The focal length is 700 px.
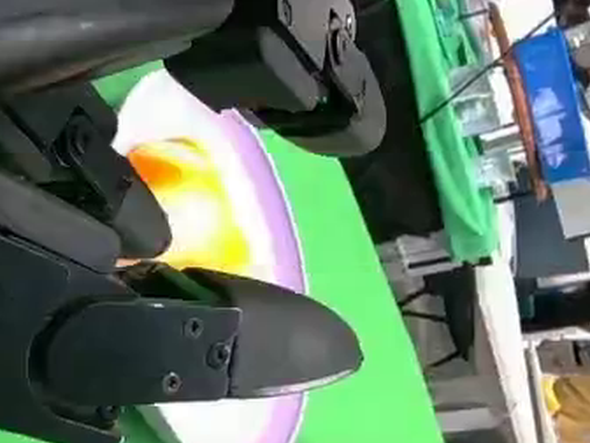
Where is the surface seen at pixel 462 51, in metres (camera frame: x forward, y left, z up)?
(1.233, -0.293, 0.299)

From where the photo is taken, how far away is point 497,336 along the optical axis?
1.253 metres

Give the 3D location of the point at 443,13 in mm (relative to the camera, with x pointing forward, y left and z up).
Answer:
(1098, -232, 328)

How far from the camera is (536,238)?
1.733m

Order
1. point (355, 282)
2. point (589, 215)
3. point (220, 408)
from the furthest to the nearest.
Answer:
point (589, 215)
point (355, 282)
point (220, 408)

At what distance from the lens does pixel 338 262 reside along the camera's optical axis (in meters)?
0.597

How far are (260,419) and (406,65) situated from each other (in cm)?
69.9

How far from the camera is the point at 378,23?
3.068ft

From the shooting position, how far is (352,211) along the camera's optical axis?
2.225 ft

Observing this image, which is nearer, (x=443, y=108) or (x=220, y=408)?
(x=220, y=408)

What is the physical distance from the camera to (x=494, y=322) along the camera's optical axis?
1.238m

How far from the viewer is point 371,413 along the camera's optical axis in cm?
58.1

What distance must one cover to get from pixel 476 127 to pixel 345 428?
2.159 feet

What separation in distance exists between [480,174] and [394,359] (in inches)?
18.53

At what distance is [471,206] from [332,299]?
565mm

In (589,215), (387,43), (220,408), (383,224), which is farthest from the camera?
(589,215)

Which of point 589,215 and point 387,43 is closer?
point 387,43

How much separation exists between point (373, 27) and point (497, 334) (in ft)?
2.030

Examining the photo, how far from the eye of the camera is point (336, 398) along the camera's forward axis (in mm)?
509

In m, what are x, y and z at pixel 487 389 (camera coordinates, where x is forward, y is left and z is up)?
(1.329, -0.359, -0.316)

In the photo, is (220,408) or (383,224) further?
(383,224)

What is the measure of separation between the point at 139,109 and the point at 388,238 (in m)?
0.859

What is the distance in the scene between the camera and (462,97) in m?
1.013
